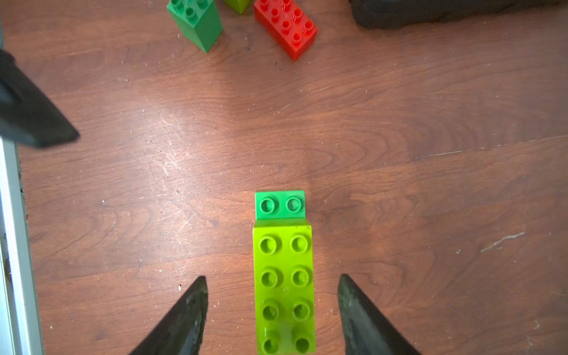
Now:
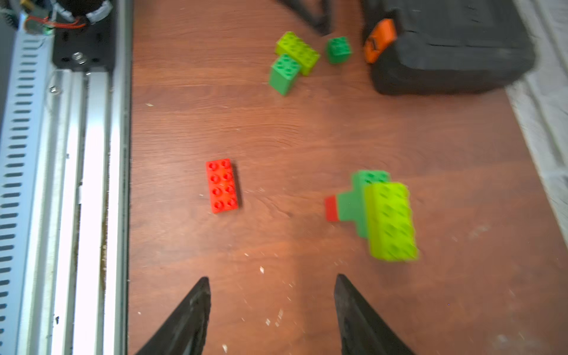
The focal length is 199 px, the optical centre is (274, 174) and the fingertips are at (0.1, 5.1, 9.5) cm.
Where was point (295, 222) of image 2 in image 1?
[221, 232]
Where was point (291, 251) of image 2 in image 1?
[216, 268]
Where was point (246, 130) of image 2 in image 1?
[155, 110]
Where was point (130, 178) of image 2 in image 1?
[22, 185]
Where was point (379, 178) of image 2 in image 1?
[285, 207]
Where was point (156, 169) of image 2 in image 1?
[48, 172]
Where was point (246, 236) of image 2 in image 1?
[159, 249]
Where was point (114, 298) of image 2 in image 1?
[23, 313]
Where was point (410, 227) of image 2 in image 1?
[313, 299]
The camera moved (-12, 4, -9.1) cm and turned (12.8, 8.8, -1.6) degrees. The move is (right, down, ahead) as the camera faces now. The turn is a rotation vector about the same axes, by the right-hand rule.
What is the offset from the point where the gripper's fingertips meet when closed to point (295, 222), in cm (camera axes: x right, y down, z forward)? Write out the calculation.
Match in image 1: (221, 232)
Lens distortion: small
With the camera's turn undone = (221, 232) rotated by (-12.8, -8.8, 1.6) degrees = (176, 288)
Shift in x = 176 - 295 = -119 px
Pixels from centre = 176 - 274 = -98 px
Depth = (focal length · move right - pixels from centre · move ahead) / shift = (199 · (-12) - (-98) · (-9.1)) / (-119) = (-2388 - 891.8) / (-119) = -3279.8 / (-119) = 27.6 cm
Right of the camera ≈ 2.9 cm
Down from the camera ≈ 6.2 cm
From the fingertips = (right, down, depth) - fingertips = (2.9, 6.2, 27.6) - (0.1, 5.1, 9.5) = (2.8, 1.1, 18.1) cm
Is that point where the fingertips would close? no
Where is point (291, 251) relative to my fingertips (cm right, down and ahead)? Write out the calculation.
Match in image 1: (216, 268)
Lens distortion: small
With the camera's turn undone = (216, 268) rotated by (-12.8, -8.8, 1.6) degrees = (165, 337)
Shift in x = 165 - 291 = -126 px
Pixels from centre = 165 - 274 = -109 px
Depth = (focal length · move right - pixels from centre · move ahead) / shift = (199 · (-12) - (-109) · (-9.1)) / (-126) = (-2388 - 991.9) / (-126) = -3379.9 / (-126) = 26.8 cm
Right of the camera ≈ 2.3 cm
Down from the camera ≈ 9.7 cm
From the fingertips = (right, down, depth) - fingertips = (2.3, 9.7, 26.8) - (0.1, 5.1, 9.5) = (2.2, 4.6, 17.3) cm
Is that point where the fingertips would close? no
